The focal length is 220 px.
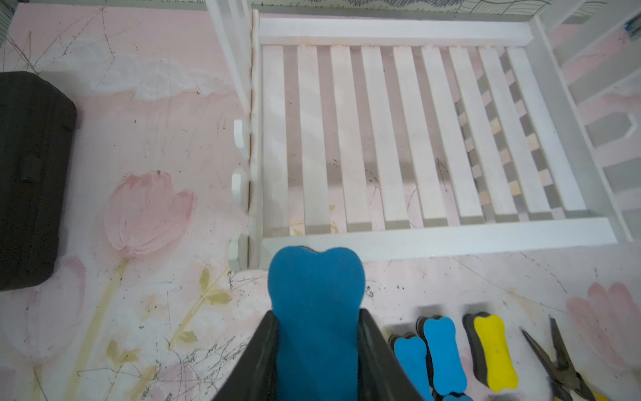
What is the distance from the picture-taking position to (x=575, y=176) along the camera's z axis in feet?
0.634

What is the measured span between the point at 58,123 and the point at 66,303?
20.8 cm

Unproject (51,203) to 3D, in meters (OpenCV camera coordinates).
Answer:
(-0.316, 0.009, 0.268)

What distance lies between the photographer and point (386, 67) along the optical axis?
0.720ft

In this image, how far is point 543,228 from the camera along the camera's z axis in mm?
168

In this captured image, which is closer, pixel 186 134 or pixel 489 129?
pixel 489 129

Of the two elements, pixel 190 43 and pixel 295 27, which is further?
pixel 190 43

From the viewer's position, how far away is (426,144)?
192 millimetres

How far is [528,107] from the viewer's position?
8.36 inches

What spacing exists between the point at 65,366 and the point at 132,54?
0.399m

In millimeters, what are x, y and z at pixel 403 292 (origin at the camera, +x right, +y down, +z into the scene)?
(112, 117, 289)

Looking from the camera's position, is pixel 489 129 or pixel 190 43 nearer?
pixel 489 129

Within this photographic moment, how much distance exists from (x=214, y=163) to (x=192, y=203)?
59 mm

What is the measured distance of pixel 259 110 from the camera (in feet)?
0.586

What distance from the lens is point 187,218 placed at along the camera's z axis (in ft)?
0.968

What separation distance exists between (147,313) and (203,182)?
159mm

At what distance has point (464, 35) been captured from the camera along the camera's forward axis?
22.0 cm
